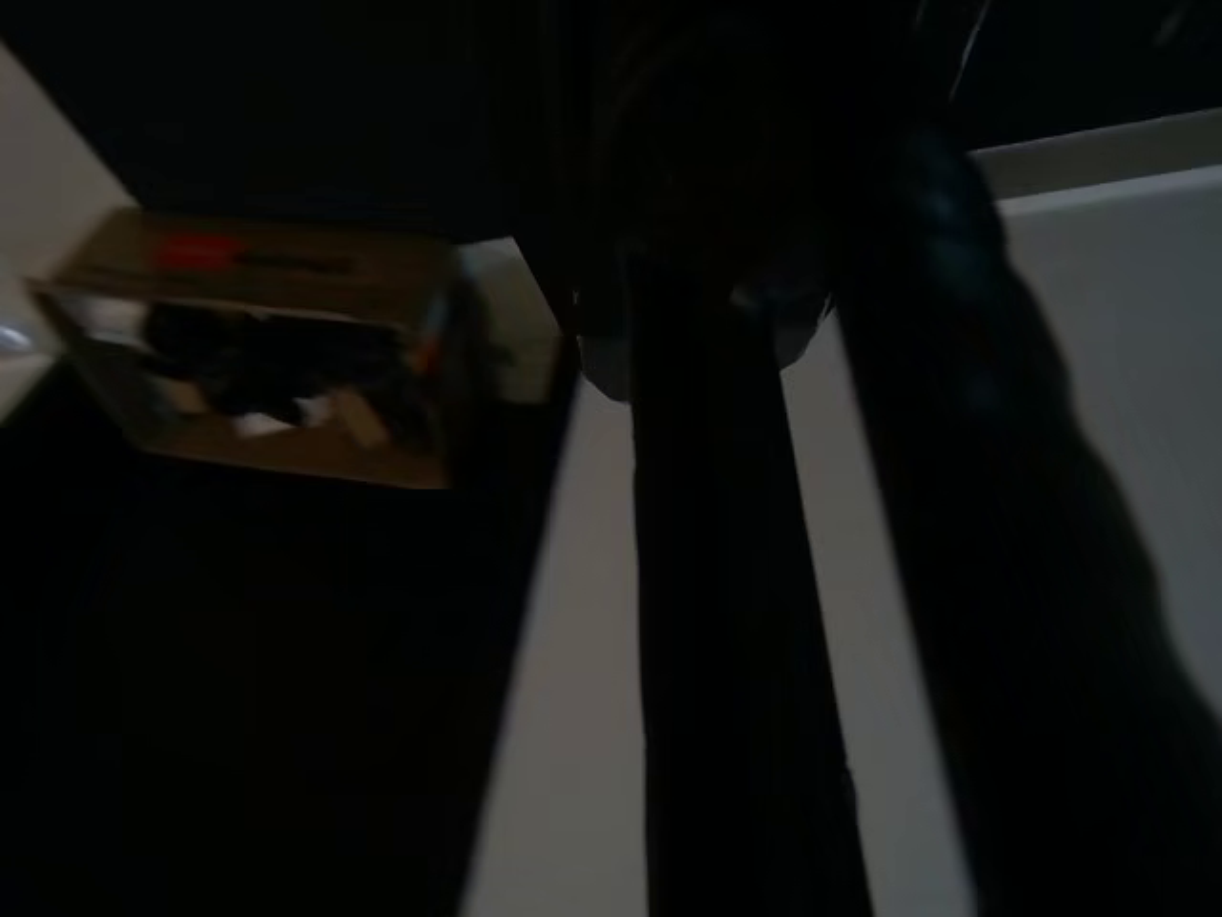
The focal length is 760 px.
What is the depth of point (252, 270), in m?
0.802
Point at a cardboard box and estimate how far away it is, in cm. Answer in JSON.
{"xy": [231, 266], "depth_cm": 80.5}
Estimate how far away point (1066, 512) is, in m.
0.075
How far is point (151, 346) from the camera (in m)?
0.777
